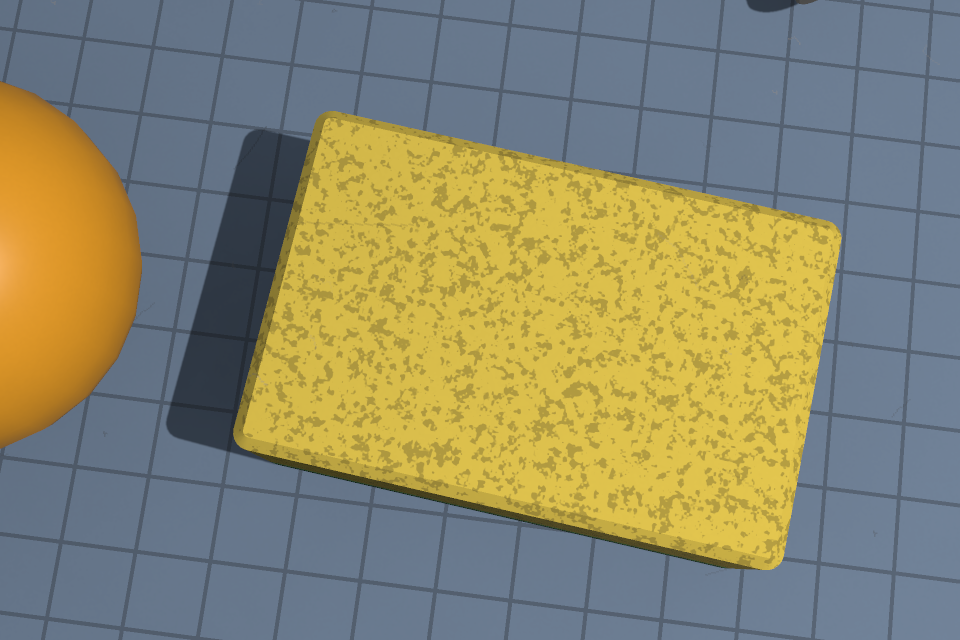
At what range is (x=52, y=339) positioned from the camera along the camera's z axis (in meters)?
0.207

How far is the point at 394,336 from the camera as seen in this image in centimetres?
21.7

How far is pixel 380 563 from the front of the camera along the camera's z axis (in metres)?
0.247

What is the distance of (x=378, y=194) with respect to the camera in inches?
8.74

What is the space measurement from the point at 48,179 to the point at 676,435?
11.2 centimetres

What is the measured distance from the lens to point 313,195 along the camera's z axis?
222 mm

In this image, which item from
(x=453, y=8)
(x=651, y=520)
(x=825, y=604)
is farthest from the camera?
(x=453, y=8)

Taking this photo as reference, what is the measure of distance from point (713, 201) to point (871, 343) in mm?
56

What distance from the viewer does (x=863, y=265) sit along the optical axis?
10.17 inches

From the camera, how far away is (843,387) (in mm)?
254

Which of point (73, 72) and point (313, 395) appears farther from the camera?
point (73, 72)

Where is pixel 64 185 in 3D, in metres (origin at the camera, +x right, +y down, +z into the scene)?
(-0.068, -0.022, 0.208)

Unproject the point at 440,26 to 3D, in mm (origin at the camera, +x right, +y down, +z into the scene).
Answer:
(-8, -62, 267)

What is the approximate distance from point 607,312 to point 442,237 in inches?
1.23

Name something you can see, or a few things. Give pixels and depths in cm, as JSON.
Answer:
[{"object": "sponge", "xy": [542, 342], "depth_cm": 21.7}]

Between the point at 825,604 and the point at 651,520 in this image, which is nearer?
the point at 651,520

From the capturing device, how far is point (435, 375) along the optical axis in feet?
0.709

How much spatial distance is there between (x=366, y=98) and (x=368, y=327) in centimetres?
6.6
